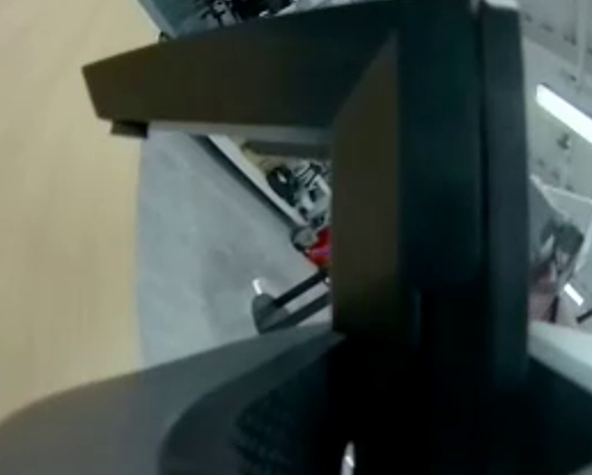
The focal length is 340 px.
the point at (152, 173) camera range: 2.04 m.
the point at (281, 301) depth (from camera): 2.37 m.
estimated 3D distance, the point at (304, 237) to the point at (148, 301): 2.28 m.
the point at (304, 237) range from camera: 3.63 m.
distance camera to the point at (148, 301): 1.47 m.
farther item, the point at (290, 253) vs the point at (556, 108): The point at (290, 253).
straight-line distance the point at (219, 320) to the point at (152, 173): 0.90 m.
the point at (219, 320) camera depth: 1.82 m.
